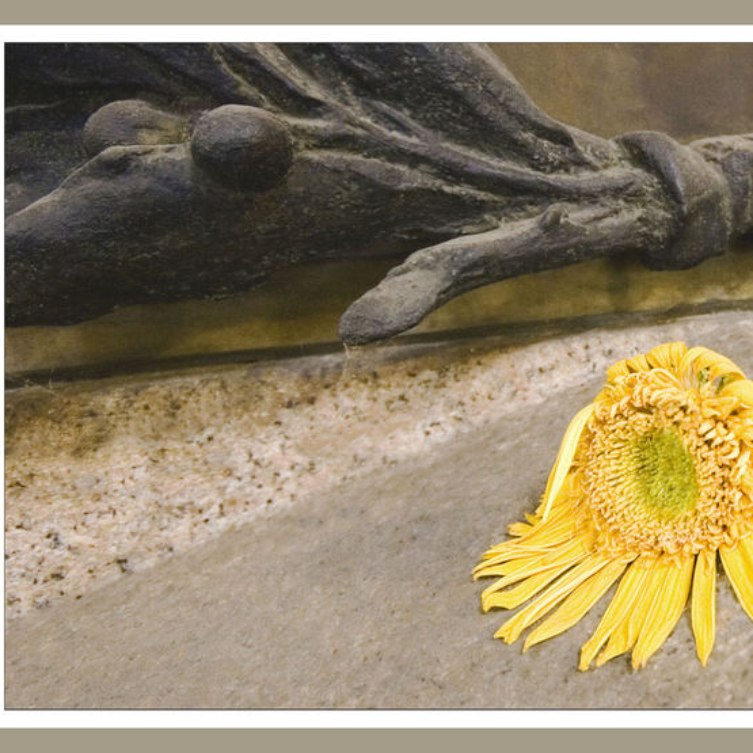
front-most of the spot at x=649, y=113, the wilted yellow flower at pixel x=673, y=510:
wilted yellow flower at pixel x=673, y=510
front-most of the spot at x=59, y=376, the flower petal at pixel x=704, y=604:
flower petal at pixel x=704, y=604
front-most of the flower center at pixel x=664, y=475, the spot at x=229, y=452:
flower center at pixel x=664, y=475
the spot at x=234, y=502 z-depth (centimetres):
33.6
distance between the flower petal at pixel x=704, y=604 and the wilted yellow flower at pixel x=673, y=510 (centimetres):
2.2
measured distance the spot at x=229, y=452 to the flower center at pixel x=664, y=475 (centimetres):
14.0
